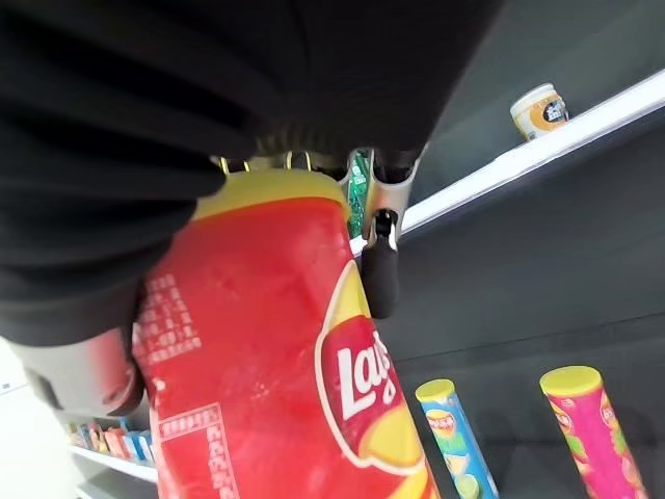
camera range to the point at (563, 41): 42 cm
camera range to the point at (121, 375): 8 cm
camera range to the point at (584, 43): 40 cm
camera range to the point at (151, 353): 8 cm
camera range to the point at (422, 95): 7 cm
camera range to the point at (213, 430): 8 cm
